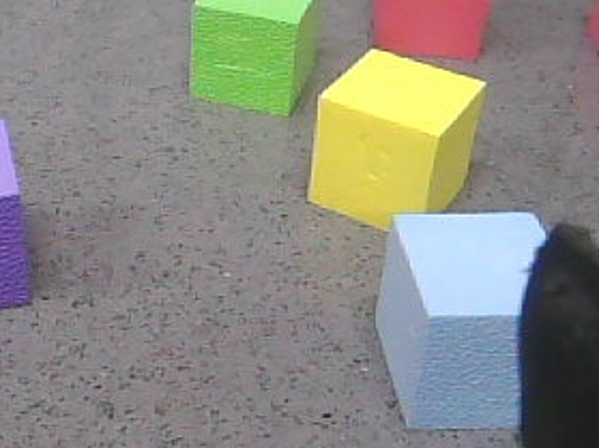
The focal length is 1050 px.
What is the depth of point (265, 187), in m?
0.533
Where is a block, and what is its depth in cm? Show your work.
Location: (454, 279)
Endpoints: (439, 427), (468, 215)
Size in the image = √((468 − 439)² + (427 − 215)²) = 214 px
Physical size ≈ 8.2 cm
Depth = focal length × physical size ÷ size in the image = 1050 × 8.2 ÷ 214 = 40.2 cm
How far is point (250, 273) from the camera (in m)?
0.477
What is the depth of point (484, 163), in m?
0.556
